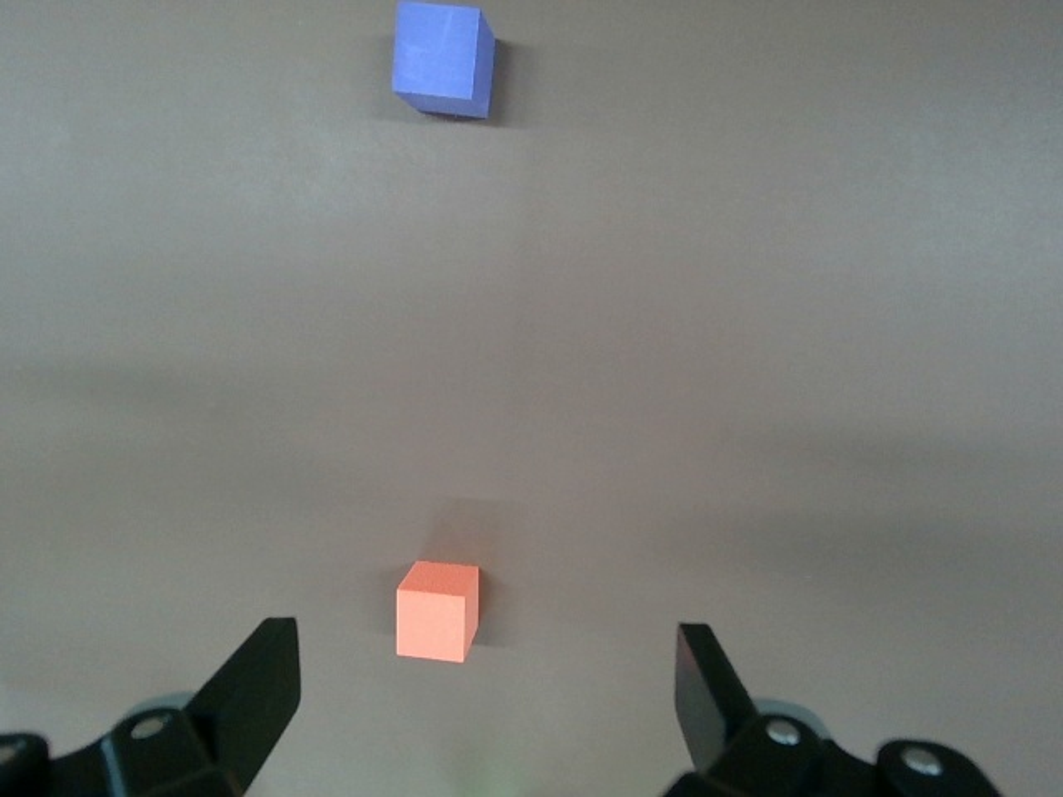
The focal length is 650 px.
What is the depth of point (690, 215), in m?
0.511
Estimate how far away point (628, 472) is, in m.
0.560
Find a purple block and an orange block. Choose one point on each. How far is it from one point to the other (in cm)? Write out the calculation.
Purple block: pixel (442, 58), depth: about 45.0 cm
Orange block: pixel (439, 611), depth: about 54.6 cm
Offset in the image plane: about 42.1 cm
Depth offset = 54.6 - 45.0 = 9.6 cm
Straight-line distance = sqrt(offset in the image plane^2 + depth offset^2) = sqrt(42.1^2 + 9.6^2) = 43.2 cm
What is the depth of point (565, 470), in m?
0.566
